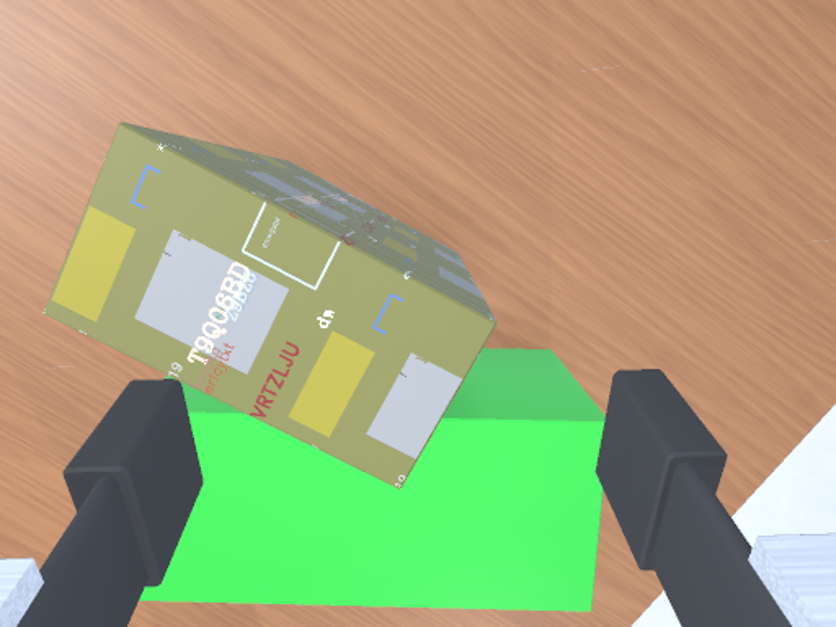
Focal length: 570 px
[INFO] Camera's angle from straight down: 12 degrees
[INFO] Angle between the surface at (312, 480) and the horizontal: 0 degrees
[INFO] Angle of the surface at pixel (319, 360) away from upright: 90 degrees
